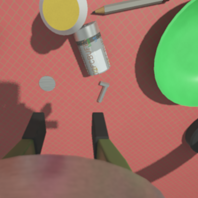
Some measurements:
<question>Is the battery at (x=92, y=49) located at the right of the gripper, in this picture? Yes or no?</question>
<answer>Yes</answer>
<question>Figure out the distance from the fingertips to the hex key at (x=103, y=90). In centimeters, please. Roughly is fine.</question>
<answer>17</answer>
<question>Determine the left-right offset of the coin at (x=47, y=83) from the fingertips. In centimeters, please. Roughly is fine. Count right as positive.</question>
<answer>-4</answer>
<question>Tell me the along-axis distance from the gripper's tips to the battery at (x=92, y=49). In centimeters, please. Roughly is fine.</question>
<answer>13</answer>
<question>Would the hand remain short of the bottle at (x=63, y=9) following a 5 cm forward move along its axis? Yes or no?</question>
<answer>Yes</answer>
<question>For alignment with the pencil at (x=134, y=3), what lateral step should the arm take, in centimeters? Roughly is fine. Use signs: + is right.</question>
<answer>+8</answer>
